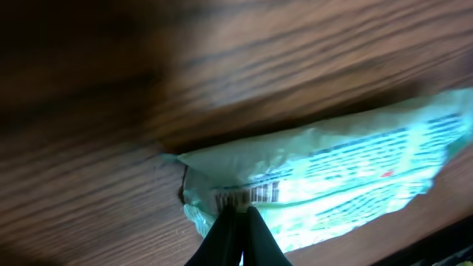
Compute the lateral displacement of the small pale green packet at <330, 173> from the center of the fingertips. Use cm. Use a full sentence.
The lateral shift required before the jaws line up with the small pale green packet at <330, 173> is 3.7 centimetres to the right.

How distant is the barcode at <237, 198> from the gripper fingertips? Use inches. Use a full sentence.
The Euclidean distance from the gripper fingertips to the barcode at <237, 198> is 0.4 inches.

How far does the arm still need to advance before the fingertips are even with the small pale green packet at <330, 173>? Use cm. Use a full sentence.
The forward offset of the small pale green packet at <330, 173> from the gripper's fingertips along the gripper's axis is 0.7 centimetres.

